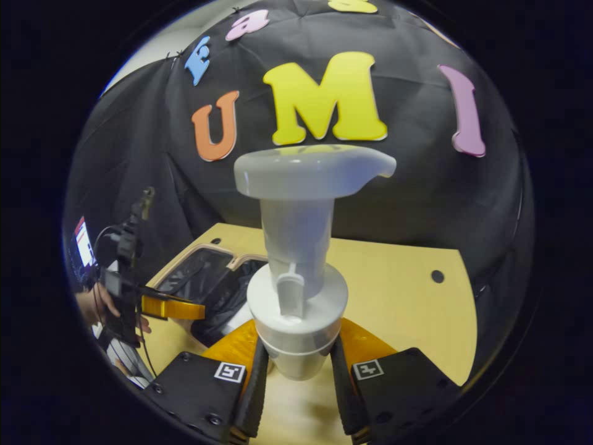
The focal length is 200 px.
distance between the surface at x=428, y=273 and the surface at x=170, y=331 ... 0.757 metres
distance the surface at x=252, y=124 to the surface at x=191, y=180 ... 0.490 metres
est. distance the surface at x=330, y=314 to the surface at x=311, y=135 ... 0.563 metres
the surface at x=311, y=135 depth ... 0.526 metres
